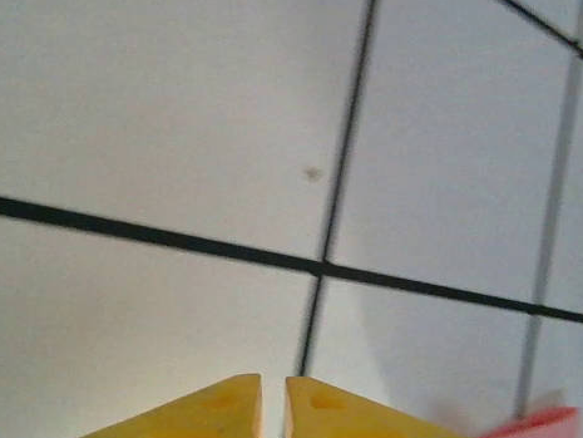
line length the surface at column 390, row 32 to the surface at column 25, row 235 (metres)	0.11
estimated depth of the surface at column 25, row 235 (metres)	0.09
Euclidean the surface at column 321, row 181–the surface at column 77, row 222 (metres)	0.06
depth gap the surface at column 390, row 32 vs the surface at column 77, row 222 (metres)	0.04
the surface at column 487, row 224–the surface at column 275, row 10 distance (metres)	0.10
